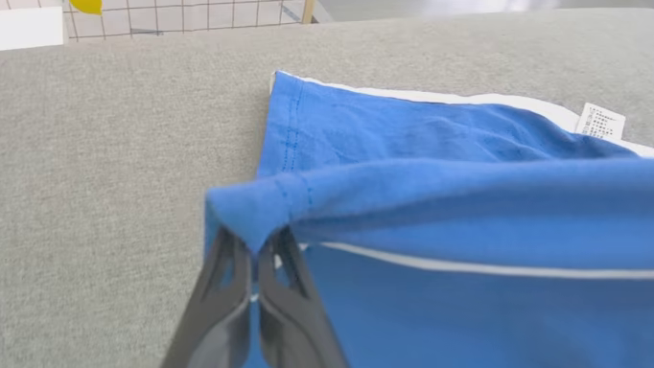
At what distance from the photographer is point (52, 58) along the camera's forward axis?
12.52 inches

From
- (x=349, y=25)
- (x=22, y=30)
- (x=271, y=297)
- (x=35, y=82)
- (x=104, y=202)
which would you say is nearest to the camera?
(x=271, y=297)

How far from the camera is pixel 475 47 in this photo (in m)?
0.434

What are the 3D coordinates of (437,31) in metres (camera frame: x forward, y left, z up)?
(0.448, -0.097, 0.137)

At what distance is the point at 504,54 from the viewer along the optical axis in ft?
1.424

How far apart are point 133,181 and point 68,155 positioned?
4.5cm

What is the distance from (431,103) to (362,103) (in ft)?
0.156

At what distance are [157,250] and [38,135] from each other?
0.116 meters

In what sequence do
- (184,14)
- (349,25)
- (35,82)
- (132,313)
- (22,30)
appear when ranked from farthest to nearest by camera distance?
1. (184,14)
2. (22,30)
3. (349,25)
4. (35,82)
5. (132,313)

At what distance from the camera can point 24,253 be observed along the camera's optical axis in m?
0.203

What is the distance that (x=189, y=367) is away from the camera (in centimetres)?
6.4

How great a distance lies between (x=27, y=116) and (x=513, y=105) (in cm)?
31.8

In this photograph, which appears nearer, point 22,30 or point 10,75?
point 10,75

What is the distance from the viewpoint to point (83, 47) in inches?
13.18

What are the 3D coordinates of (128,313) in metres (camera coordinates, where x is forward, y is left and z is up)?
(0.197, 0.088, -0.059)

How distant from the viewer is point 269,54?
0.369m

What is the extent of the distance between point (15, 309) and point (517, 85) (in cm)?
37.5

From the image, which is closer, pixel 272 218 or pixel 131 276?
pixel 272 218

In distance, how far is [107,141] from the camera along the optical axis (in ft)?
0.868

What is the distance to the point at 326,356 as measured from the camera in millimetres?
70

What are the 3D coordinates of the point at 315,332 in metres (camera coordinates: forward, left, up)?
(0.074, 0.002, -0.023)

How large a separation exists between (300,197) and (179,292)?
132 mm

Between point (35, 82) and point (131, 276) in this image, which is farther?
point (35, 82)
